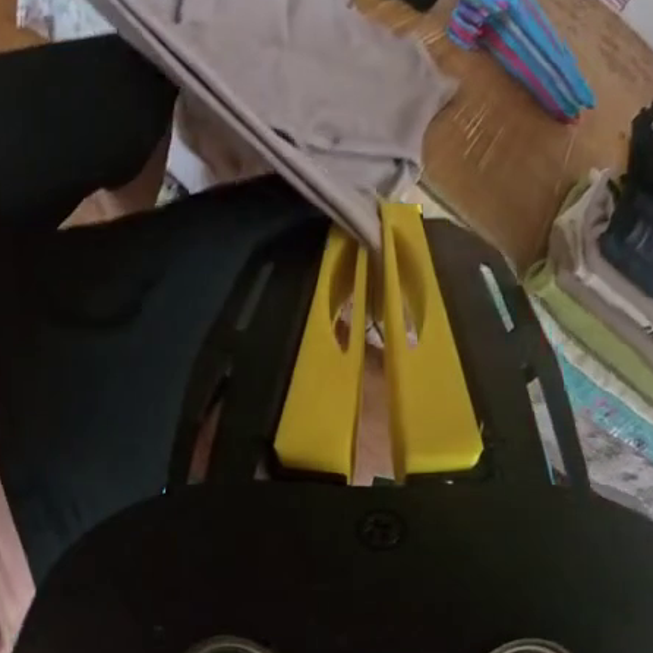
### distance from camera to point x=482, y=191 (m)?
0.950 m

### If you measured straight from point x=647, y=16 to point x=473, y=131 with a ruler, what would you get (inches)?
129.9 in

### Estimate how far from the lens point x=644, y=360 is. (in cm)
87.0 cm

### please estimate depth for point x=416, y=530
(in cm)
5.3 cm

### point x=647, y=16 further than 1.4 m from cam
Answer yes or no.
yes

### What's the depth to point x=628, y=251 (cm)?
61.7 cm

